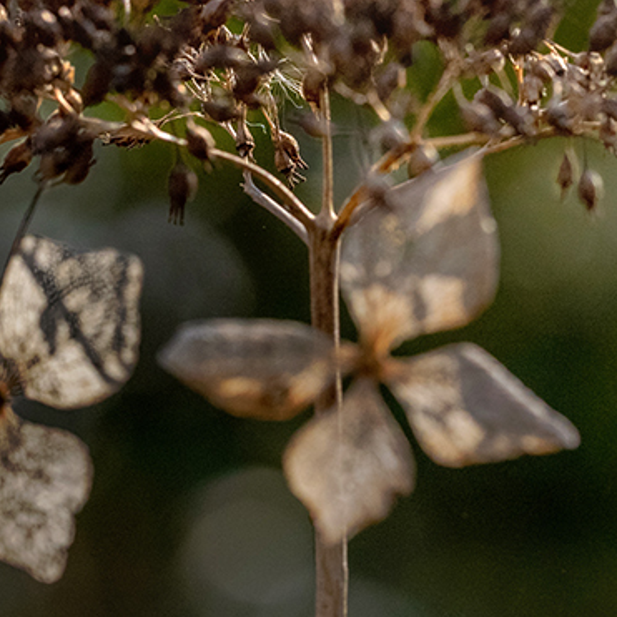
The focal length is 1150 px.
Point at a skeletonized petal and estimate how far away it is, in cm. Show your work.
Position in the image: (423, 256)
Opposite edges: (366, 340), (481, 162)
Span in the image = √((481 - 366)² + (340 - 162)²) = 212 px
Actual span ≈ 1.5 cm
Distance from the camera = focal length × actual span / span in the image = 1150 × 1.5 / 212 = 8.1 cm
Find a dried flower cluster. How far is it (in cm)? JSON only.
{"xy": [268, 42], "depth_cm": 10.1}
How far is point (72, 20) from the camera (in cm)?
9.8
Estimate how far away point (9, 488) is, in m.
0.09
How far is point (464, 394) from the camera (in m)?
0.08
